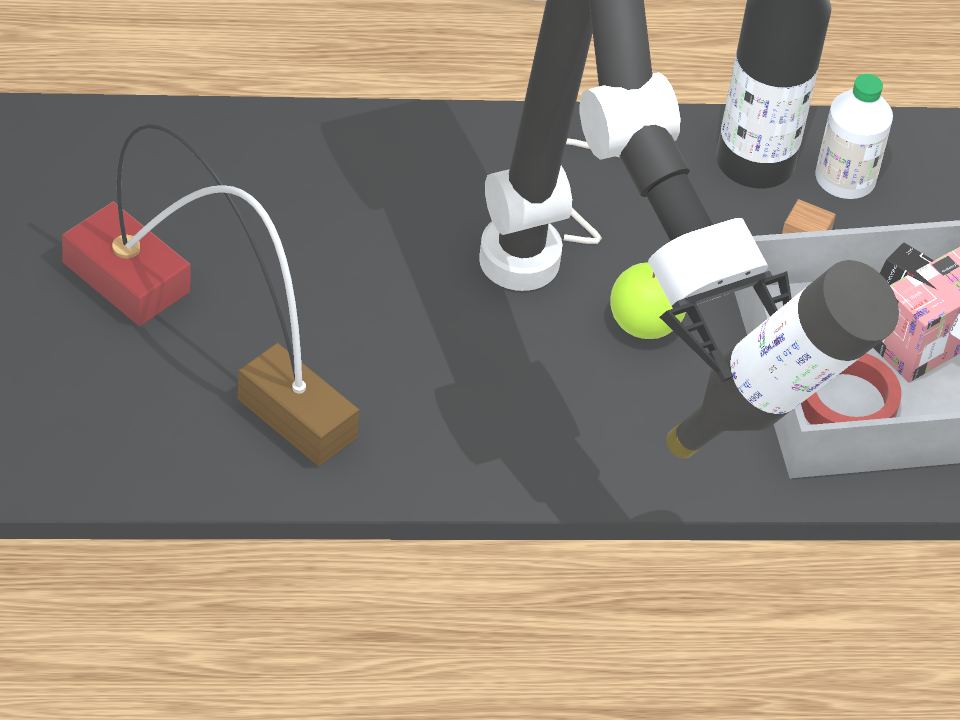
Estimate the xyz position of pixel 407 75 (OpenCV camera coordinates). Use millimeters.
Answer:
(-109, -426, 4799)

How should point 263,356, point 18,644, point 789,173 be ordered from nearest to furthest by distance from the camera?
point 263,356 < point 789,173 < point 18,644

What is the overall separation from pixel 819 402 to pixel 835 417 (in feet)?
0.08

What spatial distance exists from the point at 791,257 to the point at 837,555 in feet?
3.34

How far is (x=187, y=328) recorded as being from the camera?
327.8cm

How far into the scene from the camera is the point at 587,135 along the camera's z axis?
2.90 meters

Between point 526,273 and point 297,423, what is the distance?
32.0 centimetres

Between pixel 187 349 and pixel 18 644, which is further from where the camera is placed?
pixel 18 644

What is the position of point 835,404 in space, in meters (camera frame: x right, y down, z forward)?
(0.364, 0.046, 3.281)

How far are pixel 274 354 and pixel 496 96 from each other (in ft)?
5.41

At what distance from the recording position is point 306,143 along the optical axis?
3459 millimetres

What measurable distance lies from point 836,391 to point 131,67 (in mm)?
1777

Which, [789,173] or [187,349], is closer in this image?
[187,349]

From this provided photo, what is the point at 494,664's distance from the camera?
412.6 cm

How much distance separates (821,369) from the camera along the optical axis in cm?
274.1

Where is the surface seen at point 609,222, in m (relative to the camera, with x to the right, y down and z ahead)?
(0.138, -0.147, 3.422)

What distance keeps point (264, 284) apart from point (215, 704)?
896 millimetres

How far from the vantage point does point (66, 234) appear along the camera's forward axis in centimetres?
328.4

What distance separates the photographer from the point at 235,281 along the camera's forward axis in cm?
332.4

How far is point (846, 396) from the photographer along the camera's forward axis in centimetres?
328.9

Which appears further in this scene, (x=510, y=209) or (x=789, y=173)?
(x=789, y=173)

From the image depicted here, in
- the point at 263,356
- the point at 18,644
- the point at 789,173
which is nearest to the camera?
the point at 263,356

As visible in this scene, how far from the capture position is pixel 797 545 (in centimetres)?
429.1
